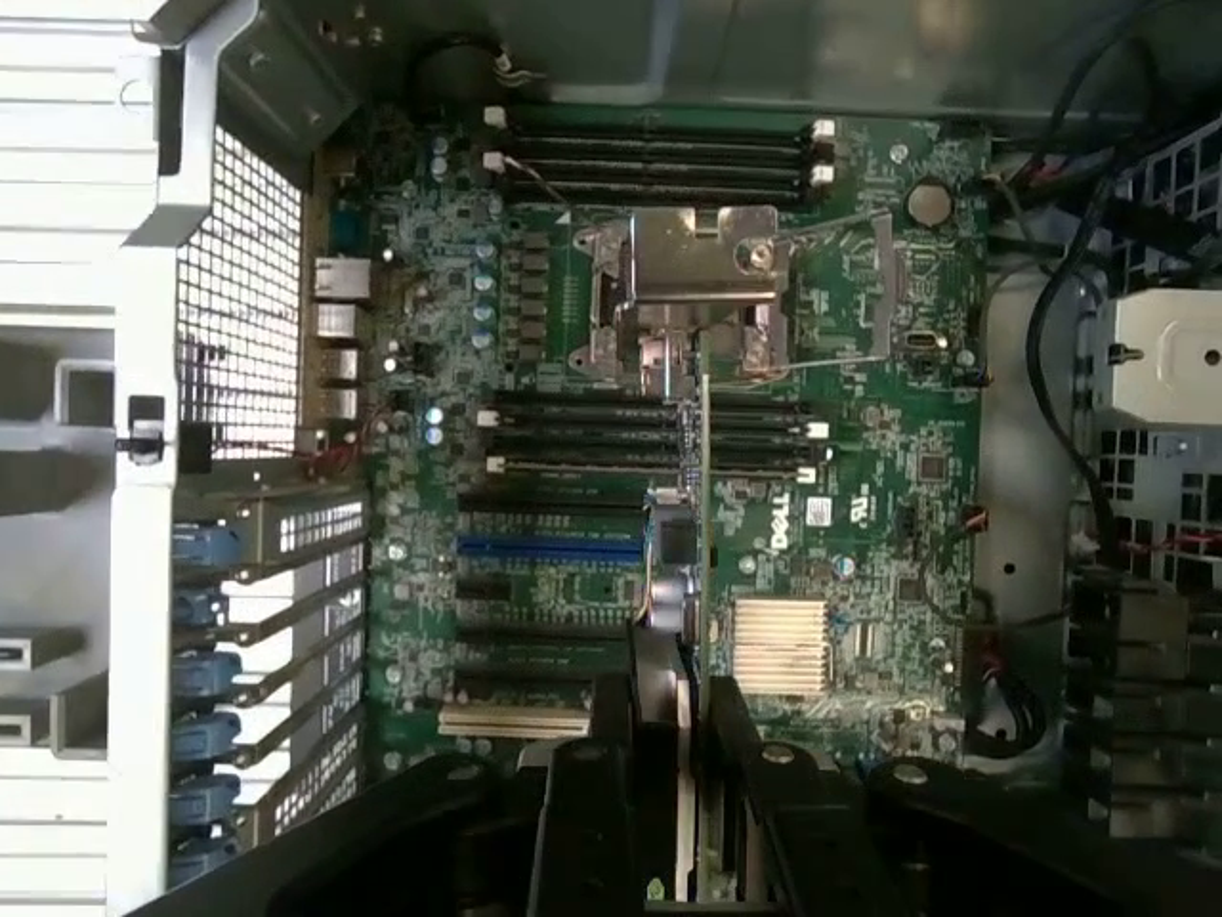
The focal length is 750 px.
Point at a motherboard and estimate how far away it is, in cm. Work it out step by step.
Location: (753, 469)
Opposite edges: (364, 441), (978, 429)
Size in the image = √((978 − 364)² + (441 − 429)²) = 614 px
Real size ≈ 28.7 cm
Depth = focal length × real size / size in the image = 750 × 28.7 / 614 = 35.1 cm
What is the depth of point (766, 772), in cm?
10.2
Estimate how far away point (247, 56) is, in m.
0.225
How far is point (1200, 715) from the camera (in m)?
0.276
